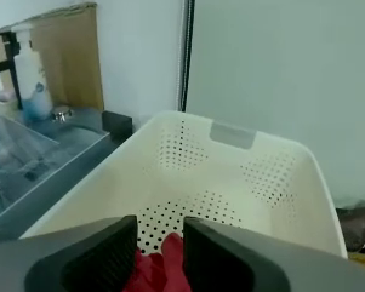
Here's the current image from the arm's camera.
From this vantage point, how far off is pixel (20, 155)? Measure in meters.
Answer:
0.201 m
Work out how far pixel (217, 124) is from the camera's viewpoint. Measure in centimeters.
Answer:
30.0 cm
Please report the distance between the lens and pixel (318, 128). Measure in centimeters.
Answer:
44.7 cm
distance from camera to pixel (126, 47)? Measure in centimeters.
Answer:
28.2 cm
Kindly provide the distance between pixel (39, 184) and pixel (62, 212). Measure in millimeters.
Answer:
61 mm
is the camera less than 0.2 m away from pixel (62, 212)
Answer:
yes
